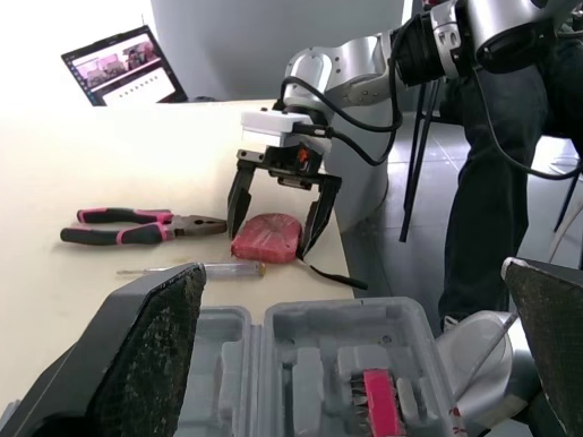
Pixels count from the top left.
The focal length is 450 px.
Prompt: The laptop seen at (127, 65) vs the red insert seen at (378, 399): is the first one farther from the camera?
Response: yes

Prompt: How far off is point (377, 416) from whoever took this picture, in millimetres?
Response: 250 millimetres

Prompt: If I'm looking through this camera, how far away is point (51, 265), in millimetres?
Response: 397 millimetres

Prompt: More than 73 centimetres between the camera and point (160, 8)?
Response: yes

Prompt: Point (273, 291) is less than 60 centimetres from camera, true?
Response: yes

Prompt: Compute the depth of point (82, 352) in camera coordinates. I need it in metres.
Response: 0.065 metres

